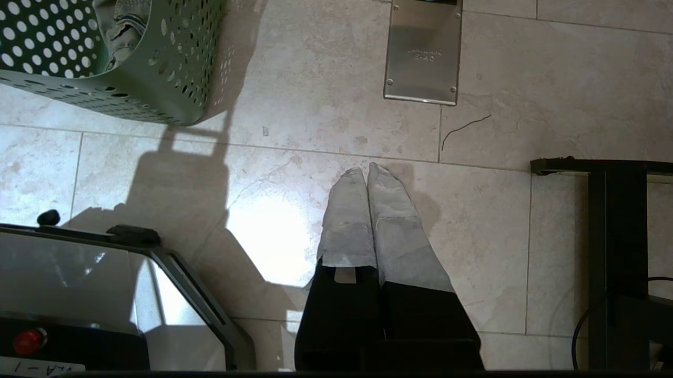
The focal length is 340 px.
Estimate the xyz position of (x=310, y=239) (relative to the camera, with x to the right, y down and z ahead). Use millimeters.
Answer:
(-48, 97, 685)

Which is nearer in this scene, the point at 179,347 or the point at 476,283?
the point at 179,347

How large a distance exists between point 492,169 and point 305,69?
458mm

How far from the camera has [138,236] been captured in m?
0.58

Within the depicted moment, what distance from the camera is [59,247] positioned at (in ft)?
1.32

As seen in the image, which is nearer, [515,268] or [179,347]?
[179,347]

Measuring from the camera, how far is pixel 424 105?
722 millimetres

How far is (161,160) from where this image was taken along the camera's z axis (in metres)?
0.68

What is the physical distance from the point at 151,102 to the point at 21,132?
16.45 inches

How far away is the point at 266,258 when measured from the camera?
677 millimetres

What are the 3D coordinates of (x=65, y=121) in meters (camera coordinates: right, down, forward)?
(-0.556, -0.148, 0.685)

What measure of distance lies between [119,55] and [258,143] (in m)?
0.28

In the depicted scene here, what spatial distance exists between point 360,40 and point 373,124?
184 millimetres

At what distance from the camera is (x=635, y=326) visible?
57.6 centimetres

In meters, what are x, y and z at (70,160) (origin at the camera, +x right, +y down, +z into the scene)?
(-0.539, -0.064, 0.676)

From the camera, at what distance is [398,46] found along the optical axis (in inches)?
28.01

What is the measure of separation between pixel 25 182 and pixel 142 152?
0.24 m

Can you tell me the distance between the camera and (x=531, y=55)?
2.382ft

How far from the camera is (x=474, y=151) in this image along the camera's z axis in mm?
723

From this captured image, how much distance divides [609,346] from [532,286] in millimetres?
158
